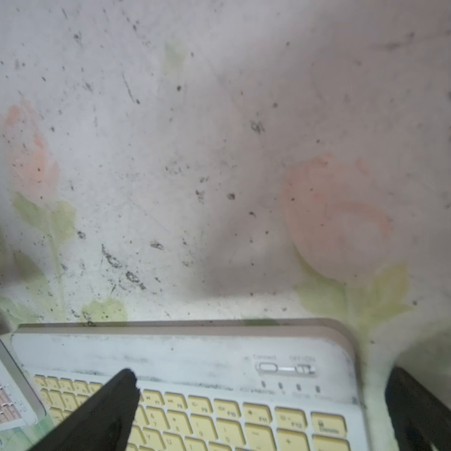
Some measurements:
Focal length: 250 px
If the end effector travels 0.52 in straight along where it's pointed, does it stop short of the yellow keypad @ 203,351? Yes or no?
yes
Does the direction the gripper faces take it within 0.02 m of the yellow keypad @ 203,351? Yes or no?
no
